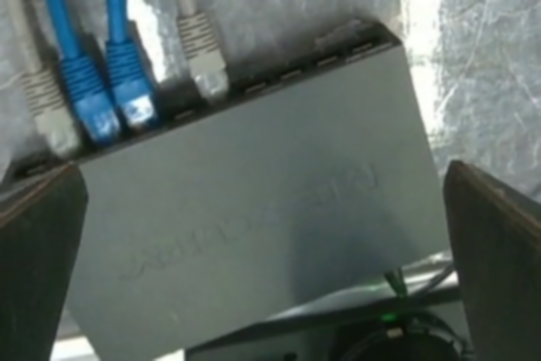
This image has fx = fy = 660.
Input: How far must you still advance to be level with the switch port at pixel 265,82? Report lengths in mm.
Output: 84 mm
